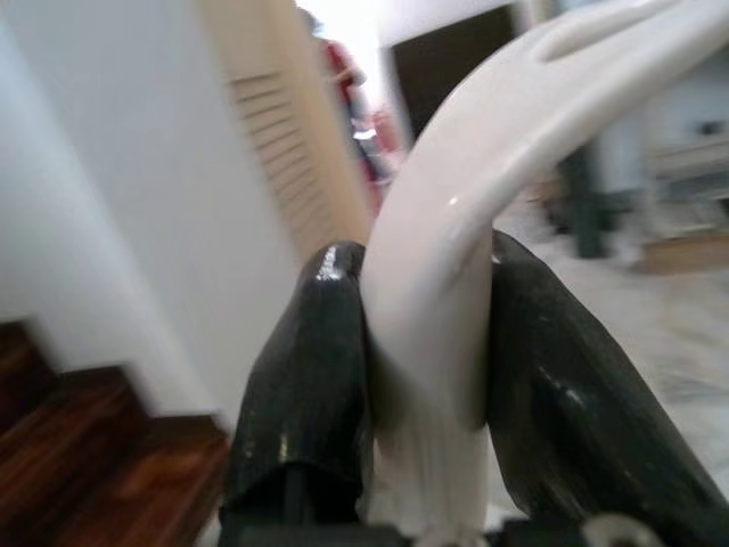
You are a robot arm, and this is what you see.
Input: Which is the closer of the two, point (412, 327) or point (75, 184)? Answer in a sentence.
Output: Of point (412, 327) and point (75, 184), the camera is closer to point (412, 327).
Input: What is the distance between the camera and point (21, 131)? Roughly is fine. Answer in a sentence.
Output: By my estimate, point (21, 131) is 0.78 m from the camera.
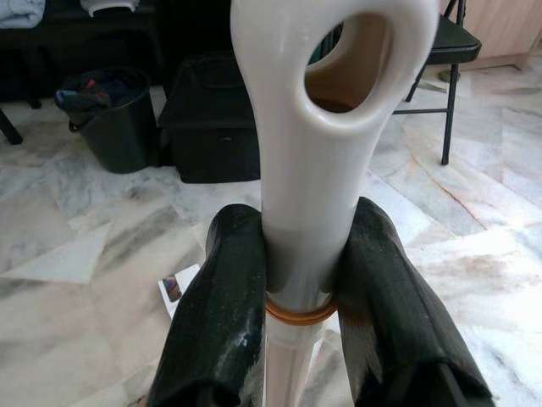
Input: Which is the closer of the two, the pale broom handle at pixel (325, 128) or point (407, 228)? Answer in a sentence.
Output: Of the pale broom handle at pixel (325, 128) and point (407, 228), the camera is closer to the pale broom handle at pixel (325, 128).
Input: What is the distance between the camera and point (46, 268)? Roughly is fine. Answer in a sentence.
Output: By my estimate, point (46, 268) is 0.91 m from the camera.
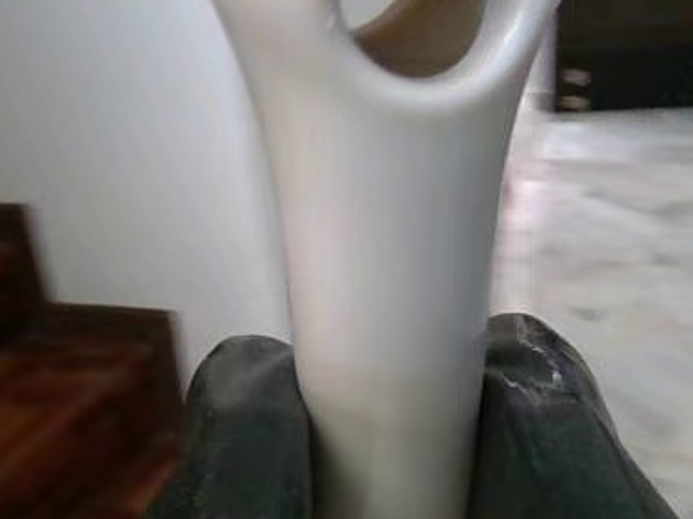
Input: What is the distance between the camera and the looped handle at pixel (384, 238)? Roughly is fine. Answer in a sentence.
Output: By my estimate, the looped handle at pixel (384, 238) is 0.07 m from the camera.
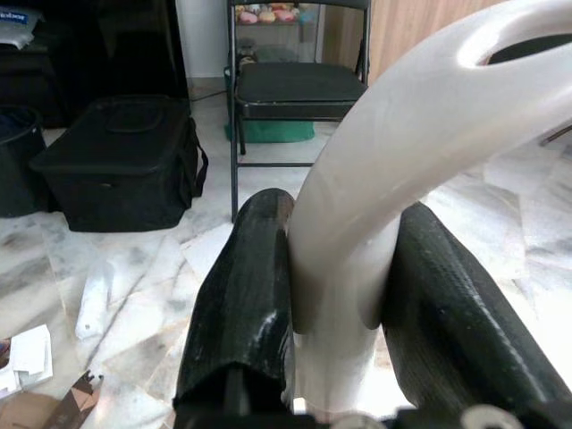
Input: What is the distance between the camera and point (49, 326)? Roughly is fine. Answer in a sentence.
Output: By my estimate, point (49, 326) is 0.82 m from the camera.
